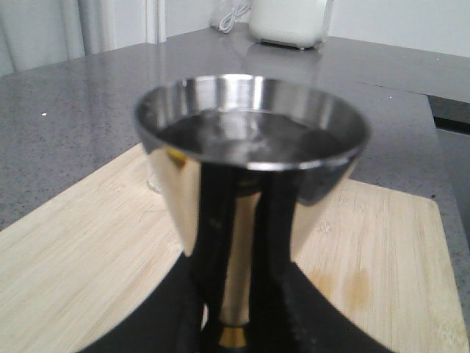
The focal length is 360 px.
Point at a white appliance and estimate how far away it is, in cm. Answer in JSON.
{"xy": [297, 23], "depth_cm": 93.2}
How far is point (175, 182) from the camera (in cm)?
6.8
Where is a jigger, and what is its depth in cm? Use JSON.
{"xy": [248, 152], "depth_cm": 10.5}
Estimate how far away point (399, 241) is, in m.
0.267
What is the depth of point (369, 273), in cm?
23.3
